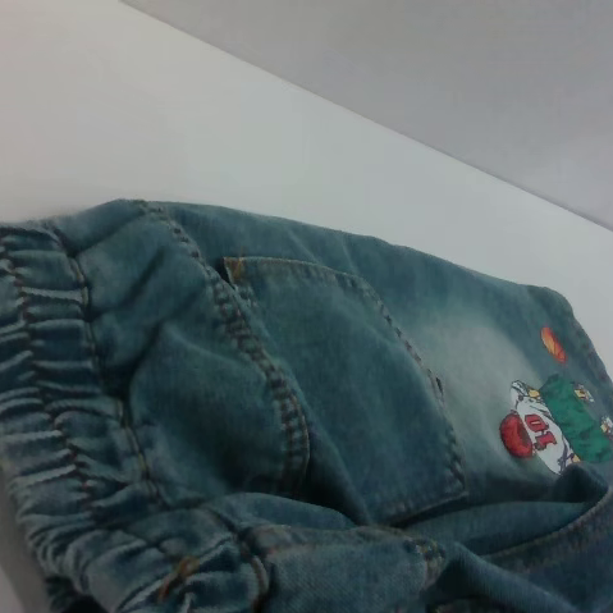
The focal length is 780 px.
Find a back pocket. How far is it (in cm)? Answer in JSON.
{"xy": [387, 463], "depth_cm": 34.8}
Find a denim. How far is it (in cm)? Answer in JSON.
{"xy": [245, 412], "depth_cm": 27.1}
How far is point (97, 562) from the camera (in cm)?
21.2
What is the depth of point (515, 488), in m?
0.41
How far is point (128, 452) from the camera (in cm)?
23.9
